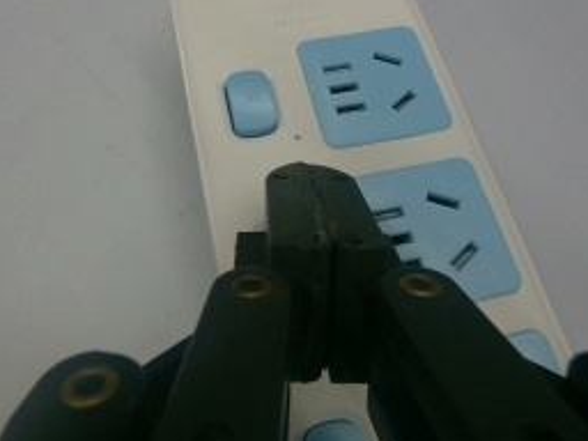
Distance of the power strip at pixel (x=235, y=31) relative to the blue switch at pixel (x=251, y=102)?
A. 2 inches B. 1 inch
B
